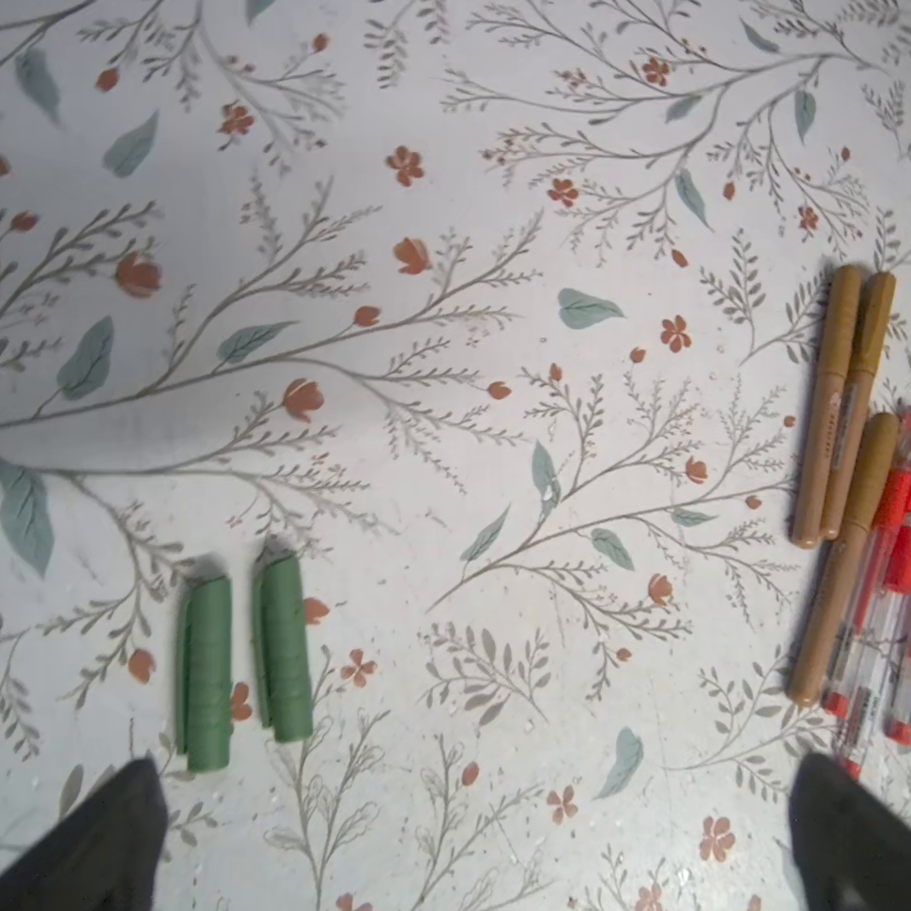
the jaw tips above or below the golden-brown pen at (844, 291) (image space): below
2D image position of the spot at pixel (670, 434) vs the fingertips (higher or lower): higher
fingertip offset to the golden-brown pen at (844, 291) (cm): 18 to the right, 0 up, 24 forward
